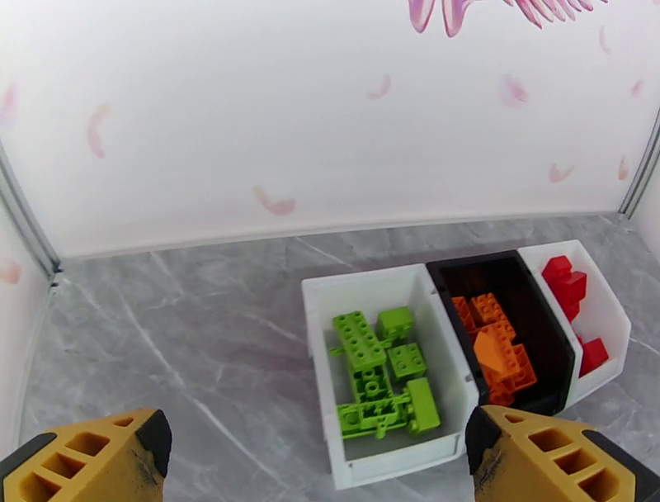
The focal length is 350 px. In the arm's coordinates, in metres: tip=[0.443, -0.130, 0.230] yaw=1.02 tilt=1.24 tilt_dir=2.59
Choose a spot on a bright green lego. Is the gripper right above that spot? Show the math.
Bright green lego: at (365, 352)
Where the gripper would land: (320, 492)
Offset right in the picture ≈ 0.042 m
Offset up in the picture ≈ 0.125 m
Picture right, in the arm's axes = (cos(yaw), sin(yaw)) = (cos(1.02), sin(1.02)) = (0.523, 0.852)
Picture up, in the arm's axes = (-sin(yaw), cos(yaw)) = (-0.852, 0.523)
Move = offset right × picture right + offset up × picture up = 0.042 × (0.523, 0.852) + 0.125 × (-0.852, 0.523) = (-0.085, 0.101) m
Target = tip + move = (0.443, -0.130) + (-0.085, 0.101) = (0.358, -0.029) m
Distance to move = √((-0.085)² + 0.101²) = 0.132 m
Lined up (within 0.02 m)? 0.132 ≥ 0.02, so no
